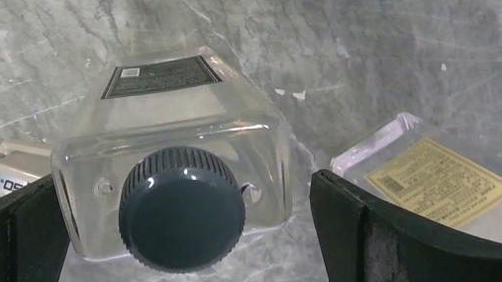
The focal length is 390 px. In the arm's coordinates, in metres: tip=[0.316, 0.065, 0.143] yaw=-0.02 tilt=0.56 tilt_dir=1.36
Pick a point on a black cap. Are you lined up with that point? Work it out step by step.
Black cap: pixel (183, 211)
Going straight down, the gripper lands at: (201, 172)
Offset right in the picture ≈ -0.009 m
Offset up in the picture ≈ 0.010 m (as if seen from straight overhead; perspective puts the point's pixel below the landing spot)
Picture right, in the arm's axes = (cos(yaw), sin(yaw)) = (cos(-0.02), sin(-0.02)) = (1.000, -0.020)
Picture up, in the arm's axes = (-sin(yaw), cos(yaw)) = (0.020, 1.000)
Move = offset right × picture right + offset up × picture up = -0.009 × (1.000, -0.020) + 0.010 × (0.020, 1.000) = (-0.009, 0.010) m
New position = tip + move = (0.316, 0.065) + (-0.009, 0.010) = (0.307, 0.075) m
Distance to move = √((-0.009)² + 0.010²) = 0.013 m
Lined up (within 0.02 m)? 0.013 < 0.02, so yes
